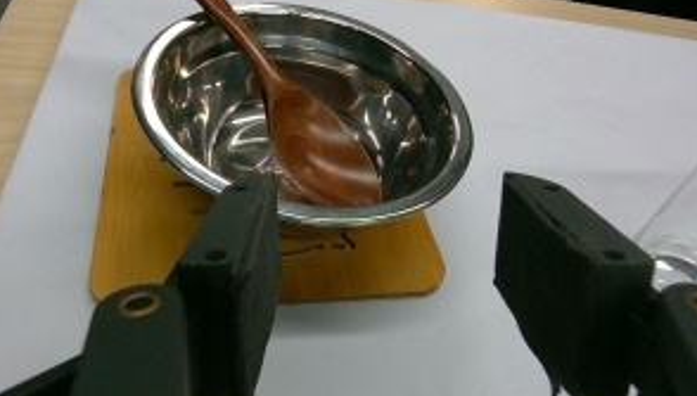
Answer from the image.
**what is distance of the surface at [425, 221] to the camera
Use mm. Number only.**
240

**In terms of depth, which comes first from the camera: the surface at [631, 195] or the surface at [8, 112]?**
surface at [8, 112]

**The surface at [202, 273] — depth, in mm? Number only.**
71

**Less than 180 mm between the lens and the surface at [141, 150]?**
No

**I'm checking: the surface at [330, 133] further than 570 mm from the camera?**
No

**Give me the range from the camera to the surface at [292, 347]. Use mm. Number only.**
188

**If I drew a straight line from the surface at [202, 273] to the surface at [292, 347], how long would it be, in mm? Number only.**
126

